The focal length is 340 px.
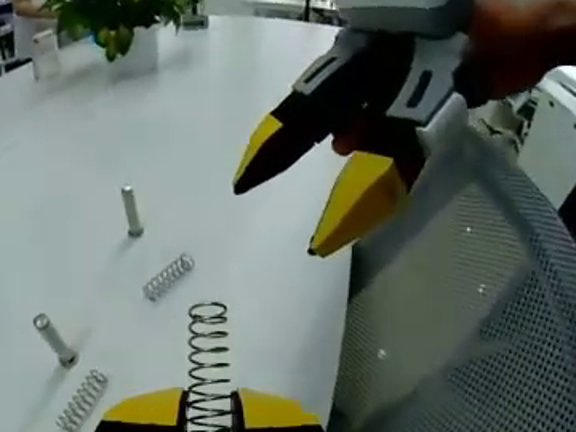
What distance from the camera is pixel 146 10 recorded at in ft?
2.020

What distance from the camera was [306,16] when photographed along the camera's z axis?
8.471ft

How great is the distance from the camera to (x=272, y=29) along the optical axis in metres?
1.355

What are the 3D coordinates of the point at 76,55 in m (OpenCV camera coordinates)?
(-0.736, -0.614, 0.960)

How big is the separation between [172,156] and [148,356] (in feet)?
0.964

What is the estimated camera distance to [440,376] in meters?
0.216

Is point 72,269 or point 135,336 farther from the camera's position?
point 72,269

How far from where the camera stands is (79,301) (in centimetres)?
24.9

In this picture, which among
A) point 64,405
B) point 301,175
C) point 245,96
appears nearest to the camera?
point 64,405

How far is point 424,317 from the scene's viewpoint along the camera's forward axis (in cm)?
25.7

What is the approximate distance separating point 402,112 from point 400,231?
0.192 metres

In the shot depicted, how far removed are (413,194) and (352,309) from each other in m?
0.127

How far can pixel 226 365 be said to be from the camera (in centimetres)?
23.1

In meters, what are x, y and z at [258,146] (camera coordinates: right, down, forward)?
(-0.015, -0.037, 0.179)

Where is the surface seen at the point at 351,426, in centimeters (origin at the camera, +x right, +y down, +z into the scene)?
(5.7, 15.8, 22.2)

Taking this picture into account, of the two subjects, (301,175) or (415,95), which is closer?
(415,95)

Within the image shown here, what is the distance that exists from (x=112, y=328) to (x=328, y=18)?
3201 mm

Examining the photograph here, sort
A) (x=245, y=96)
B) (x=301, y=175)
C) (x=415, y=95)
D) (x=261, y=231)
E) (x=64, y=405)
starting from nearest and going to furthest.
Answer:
(x=415, y=95), (x=64, y=405), (x=261, y=231), (x=301, y=175), (x=245, y=96)

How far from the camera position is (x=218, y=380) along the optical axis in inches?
8.70

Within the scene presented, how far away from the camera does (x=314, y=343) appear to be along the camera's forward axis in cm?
25.8

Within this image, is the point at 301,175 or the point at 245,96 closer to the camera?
the point at 301,175

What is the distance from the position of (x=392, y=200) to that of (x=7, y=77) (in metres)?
1.312

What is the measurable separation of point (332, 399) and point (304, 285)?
0.354 ft
